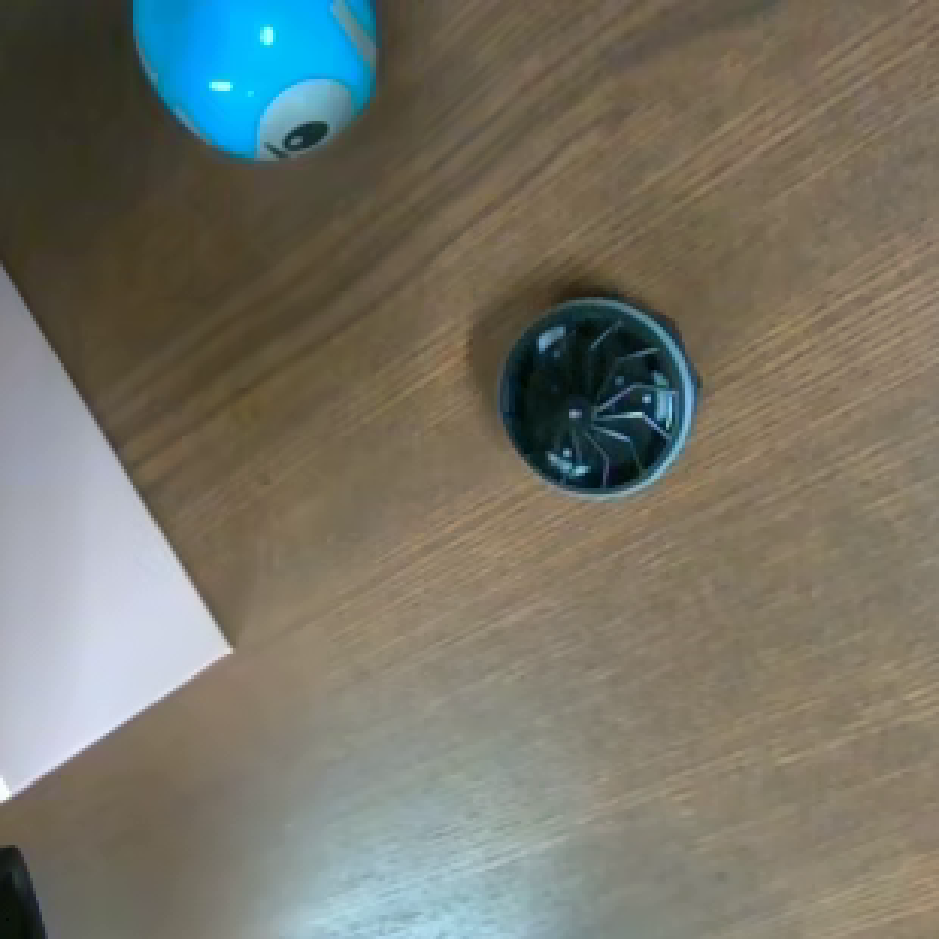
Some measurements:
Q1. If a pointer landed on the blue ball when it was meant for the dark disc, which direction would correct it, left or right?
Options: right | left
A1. right

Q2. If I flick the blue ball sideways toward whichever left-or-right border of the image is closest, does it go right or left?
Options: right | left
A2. left

